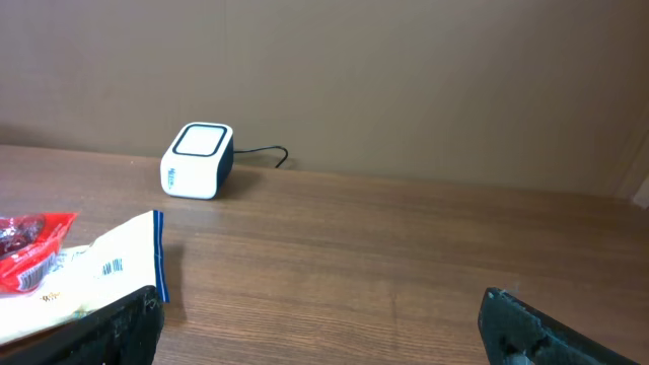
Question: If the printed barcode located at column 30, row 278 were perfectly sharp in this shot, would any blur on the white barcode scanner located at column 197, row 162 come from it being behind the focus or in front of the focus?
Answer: behind the focus

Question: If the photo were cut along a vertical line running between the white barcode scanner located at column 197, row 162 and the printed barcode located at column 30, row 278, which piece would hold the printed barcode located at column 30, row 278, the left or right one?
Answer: left

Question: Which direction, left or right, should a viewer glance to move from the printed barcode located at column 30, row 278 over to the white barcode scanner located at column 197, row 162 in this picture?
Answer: right

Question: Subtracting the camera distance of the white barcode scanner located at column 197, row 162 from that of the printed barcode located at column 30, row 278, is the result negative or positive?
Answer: negative

